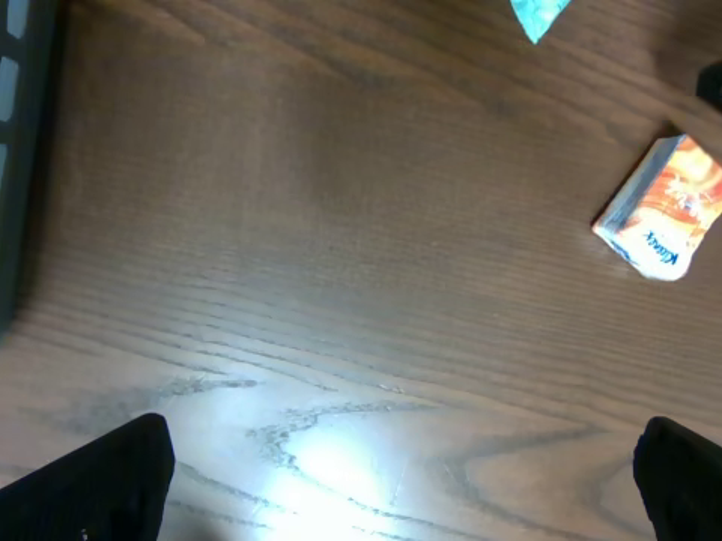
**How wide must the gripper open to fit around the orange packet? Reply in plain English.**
Somewhere near 7.3 cm.

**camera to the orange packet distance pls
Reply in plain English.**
27.7 cm from the camera.

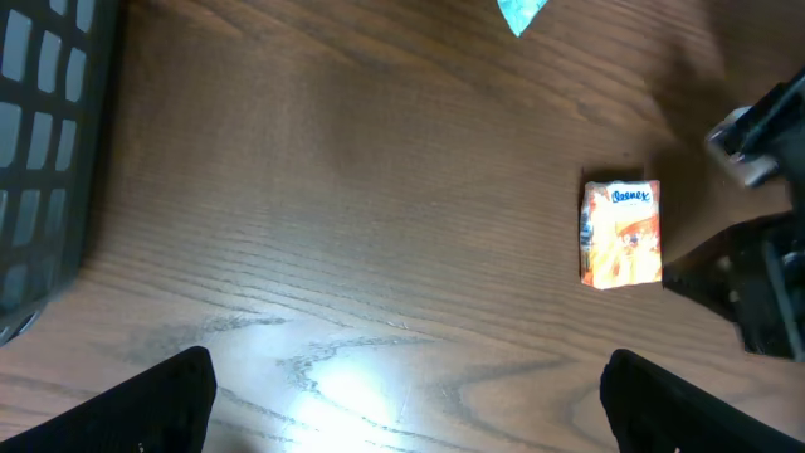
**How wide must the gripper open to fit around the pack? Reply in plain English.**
Somewhere near 5.7 cm.

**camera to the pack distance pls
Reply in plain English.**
29.5 cm from the camera.

